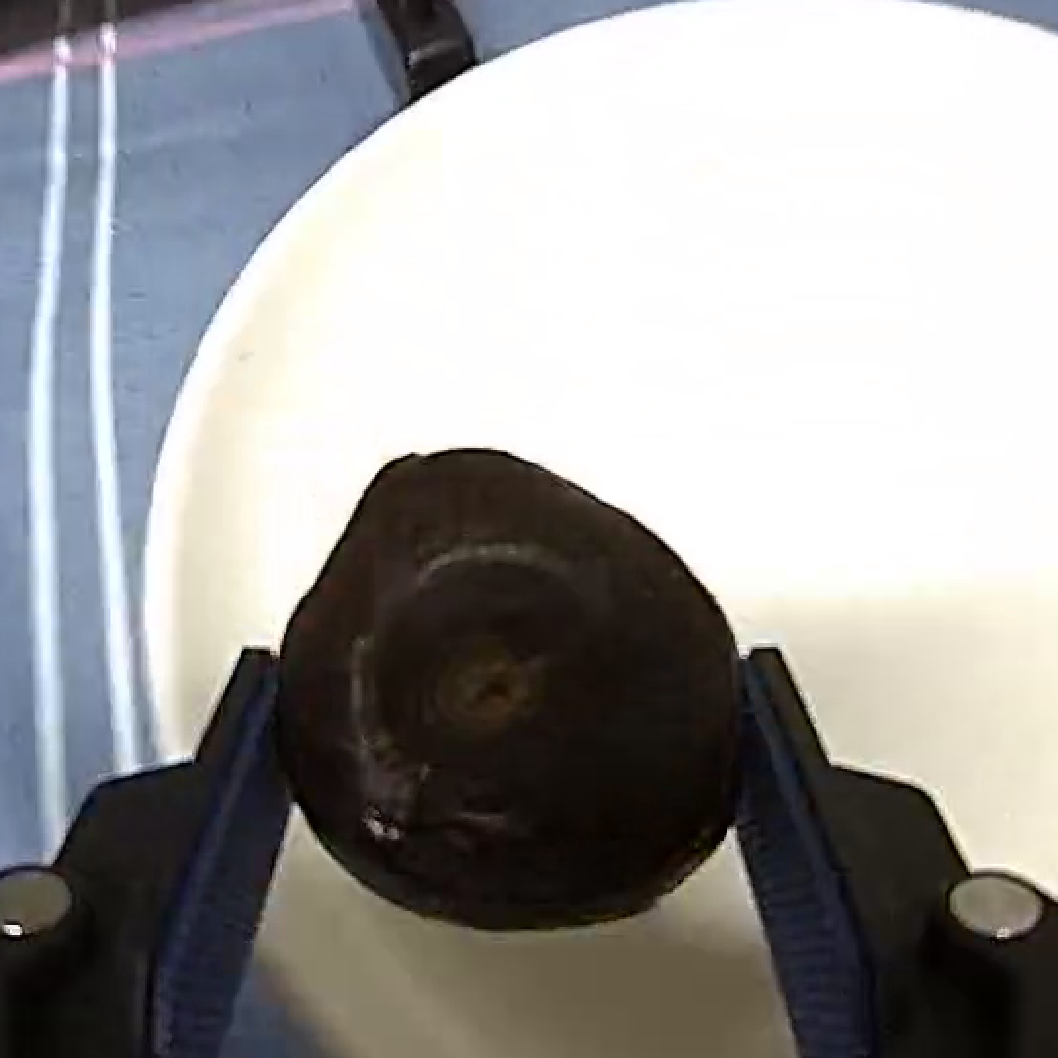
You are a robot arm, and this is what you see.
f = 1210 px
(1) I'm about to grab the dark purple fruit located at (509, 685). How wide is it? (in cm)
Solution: It's about 4.3 centimetres across.
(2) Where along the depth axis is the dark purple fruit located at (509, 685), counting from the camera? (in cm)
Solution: Around 10.5 centimetres.
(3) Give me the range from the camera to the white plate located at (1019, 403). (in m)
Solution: I'd say 0.222 metres.
